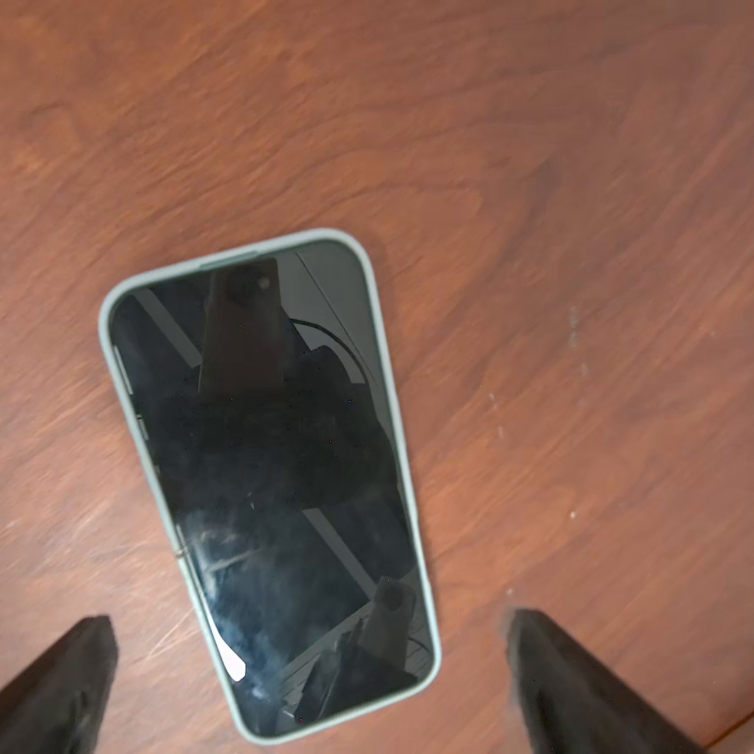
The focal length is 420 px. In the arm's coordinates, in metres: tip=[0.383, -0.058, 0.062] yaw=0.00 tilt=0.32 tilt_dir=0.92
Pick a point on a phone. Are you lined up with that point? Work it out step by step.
Phone: at (270, 482)
Going straight down, the gripper lands at: (290, 528)
Error right in the image ≈ -0.006 m
Error up in the image ≈ 0.014 m
Image right, in the arm's axes = (cos(yaw), sin(yaw)) = (cos(0.00), sin(0.00)) = (1.000, 0.000)
Image up, in the arm's axes = (-sin(yaw), cos(yaw)) = (0.000, 1.000)
Move = error right × image right + error up × image up = -0.006 × (1.000, 0.000) + 0.014 × (0.000, 1.000) = (-0.006, 0.014) m
Target = tip + move = (0.383, -0.058) + (-0.006, 0.014) = (0.377, -0.044) m
Length of the move = √((-0.006)² + 0.014²) = 0.015 m
Lined up (within 0.02 m)? 0.015 < 0.02, so yes
